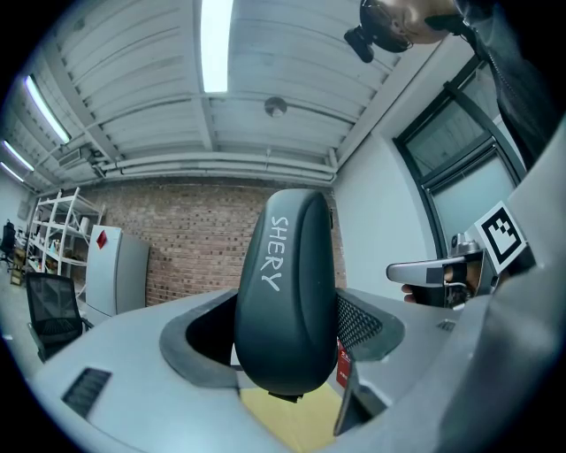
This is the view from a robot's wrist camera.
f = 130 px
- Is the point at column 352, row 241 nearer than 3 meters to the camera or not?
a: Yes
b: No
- a
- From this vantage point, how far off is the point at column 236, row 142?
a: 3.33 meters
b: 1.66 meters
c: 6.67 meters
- b
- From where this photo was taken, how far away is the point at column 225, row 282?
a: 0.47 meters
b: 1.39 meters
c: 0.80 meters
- b
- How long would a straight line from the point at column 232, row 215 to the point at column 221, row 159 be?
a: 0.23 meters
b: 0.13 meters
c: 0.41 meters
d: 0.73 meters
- d
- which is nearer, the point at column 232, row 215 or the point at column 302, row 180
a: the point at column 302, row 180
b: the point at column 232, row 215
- b
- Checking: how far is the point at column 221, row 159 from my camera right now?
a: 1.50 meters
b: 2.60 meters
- a
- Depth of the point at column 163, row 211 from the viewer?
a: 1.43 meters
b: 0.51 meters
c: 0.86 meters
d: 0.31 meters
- a
